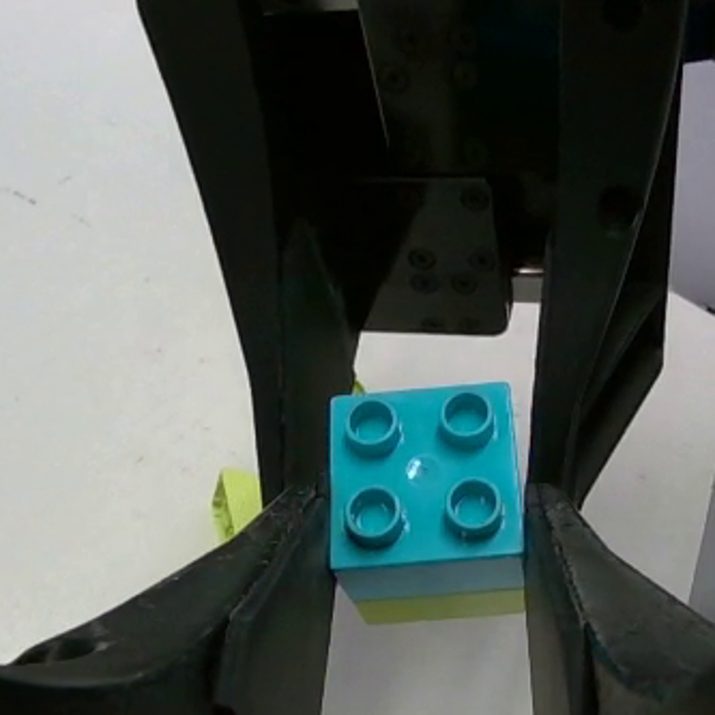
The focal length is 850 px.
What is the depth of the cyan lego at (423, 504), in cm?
14.4
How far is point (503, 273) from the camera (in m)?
0.206
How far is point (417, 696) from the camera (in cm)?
39.3
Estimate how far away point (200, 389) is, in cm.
46.4
